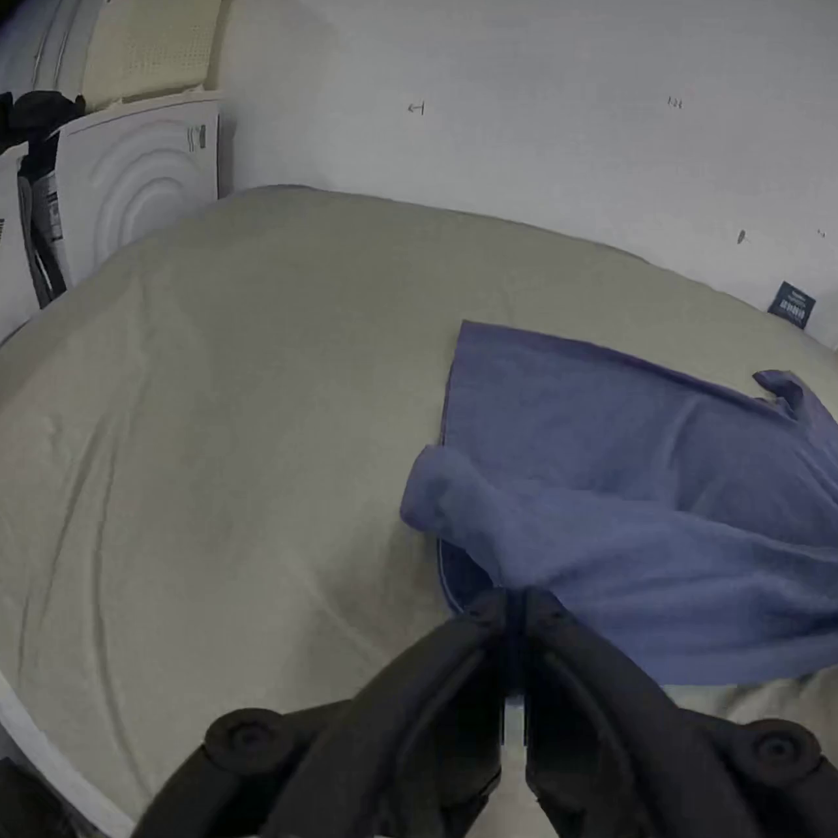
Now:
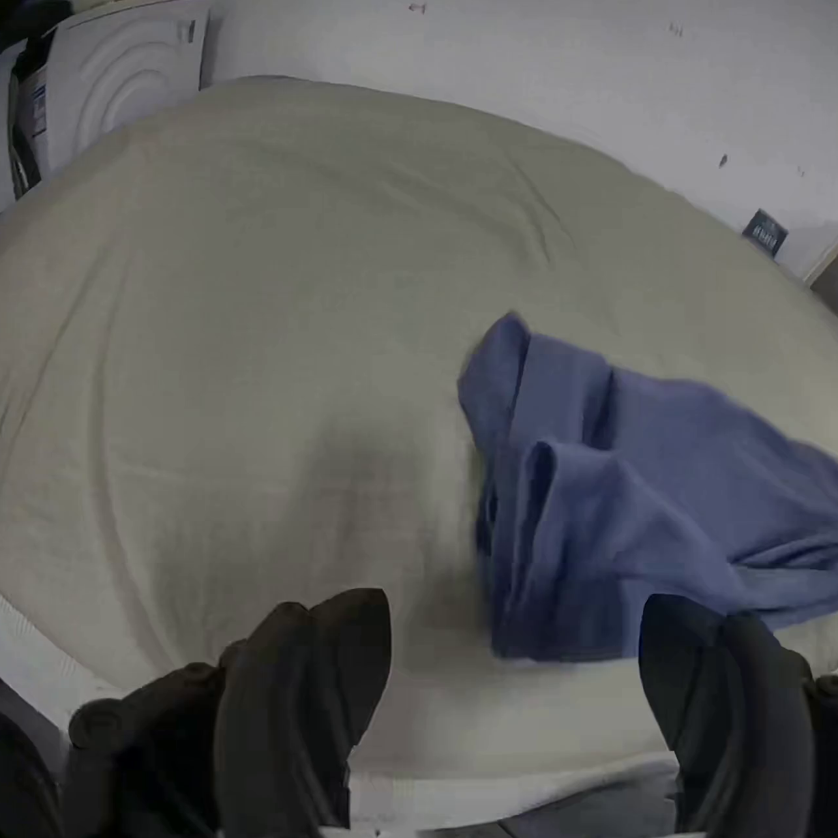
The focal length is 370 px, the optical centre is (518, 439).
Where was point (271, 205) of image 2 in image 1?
[232, 401]
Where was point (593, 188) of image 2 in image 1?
[593, 309]
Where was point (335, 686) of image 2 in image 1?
on the gripper
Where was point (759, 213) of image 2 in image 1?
[784, 286]
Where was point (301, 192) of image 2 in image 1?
[262, 380]
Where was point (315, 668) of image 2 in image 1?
on the gripper
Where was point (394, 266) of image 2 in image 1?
[334, 494]
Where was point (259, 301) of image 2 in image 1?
[210, 540]
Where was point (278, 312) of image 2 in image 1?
[225, 555]
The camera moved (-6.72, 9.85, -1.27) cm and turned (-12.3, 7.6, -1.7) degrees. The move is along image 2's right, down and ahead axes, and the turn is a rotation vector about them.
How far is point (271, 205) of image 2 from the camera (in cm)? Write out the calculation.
In image 1: (232, 401)
Lens distortion: too large to triangulate
Depth ≈ 21.0 cm
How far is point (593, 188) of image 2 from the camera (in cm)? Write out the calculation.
In image 1: (593, 309)
Lens distortion: too large to triangulate
Depth ≈ 49.1 cm
